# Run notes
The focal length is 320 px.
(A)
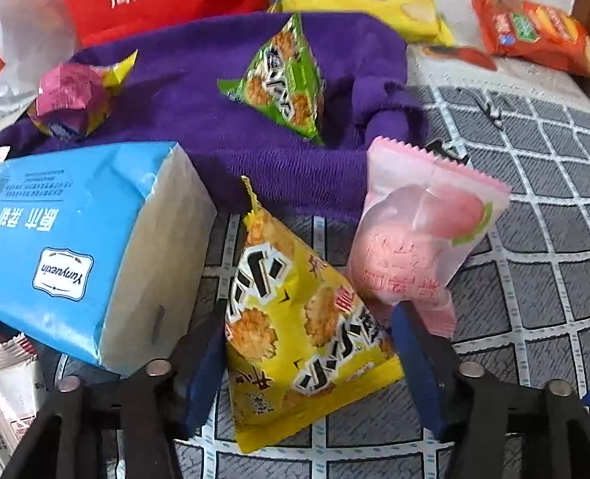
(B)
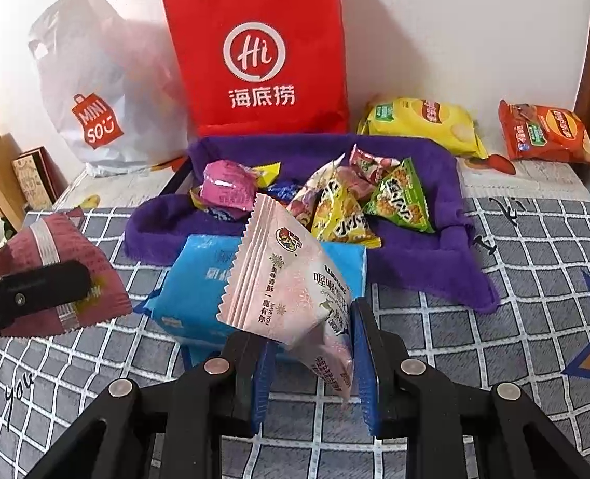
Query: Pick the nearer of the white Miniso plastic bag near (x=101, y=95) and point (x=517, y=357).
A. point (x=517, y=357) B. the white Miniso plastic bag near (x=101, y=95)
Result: A.
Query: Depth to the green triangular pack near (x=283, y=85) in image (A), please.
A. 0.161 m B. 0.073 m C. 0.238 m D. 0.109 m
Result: A.
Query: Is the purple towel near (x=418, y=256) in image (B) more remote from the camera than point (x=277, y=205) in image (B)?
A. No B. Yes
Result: B.
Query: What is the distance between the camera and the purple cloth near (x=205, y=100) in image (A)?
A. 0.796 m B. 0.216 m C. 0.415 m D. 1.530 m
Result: B.
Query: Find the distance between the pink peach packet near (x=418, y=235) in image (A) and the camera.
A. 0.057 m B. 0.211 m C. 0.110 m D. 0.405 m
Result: C.
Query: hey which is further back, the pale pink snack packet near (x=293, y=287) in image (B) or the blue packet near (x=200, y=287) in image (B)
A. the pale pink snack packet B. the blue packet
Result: B.
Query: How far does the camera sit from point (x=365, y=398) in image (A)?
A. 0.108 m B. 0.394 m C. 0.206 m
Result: A.
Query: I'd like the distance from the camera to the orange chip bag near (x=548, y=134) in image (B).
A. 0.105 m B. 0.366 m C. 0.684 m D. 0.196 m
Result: B.
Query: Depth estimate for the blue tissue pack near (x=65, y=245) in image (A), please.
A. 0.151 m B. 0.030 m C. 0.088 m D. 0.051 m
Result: C.
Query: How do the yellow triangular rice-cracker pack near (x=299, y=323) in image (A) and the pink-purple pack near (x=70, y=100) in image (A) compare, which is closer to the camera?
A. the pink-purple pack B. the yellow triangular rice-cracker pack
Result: B.
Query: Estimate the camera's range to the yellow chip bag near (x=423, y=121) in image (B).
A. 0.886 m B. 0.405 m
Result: B.
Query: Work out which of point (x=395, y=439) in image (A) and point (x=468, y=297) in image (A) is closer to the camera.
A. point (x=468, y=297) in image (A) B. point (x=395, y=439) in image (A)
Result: B.
